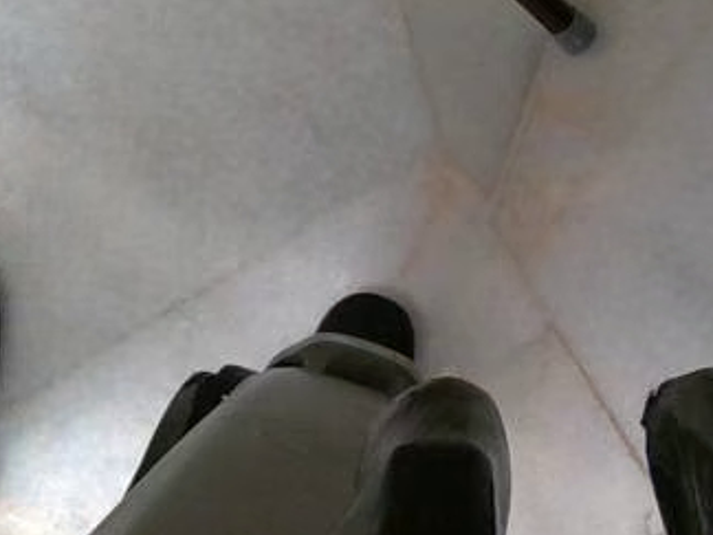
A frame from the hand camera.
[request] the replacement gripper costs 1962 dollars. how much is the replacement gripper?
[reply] it costs 1962 dollars.
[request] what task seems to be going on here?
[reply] it's not clear, the gripper is just pointed down at the floor and isn't clearly doing anything.
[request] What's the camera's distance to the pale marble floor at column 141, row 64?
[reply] 63.2 cm
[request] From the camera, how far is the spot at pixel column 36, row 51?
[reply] 63.7 cm
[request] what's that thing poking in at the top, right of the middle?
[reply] a dark rod with a grey tip
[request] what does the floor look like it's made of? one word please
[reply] marble
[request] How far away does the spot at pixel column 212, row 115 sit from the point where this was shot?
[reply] 62.9 cm
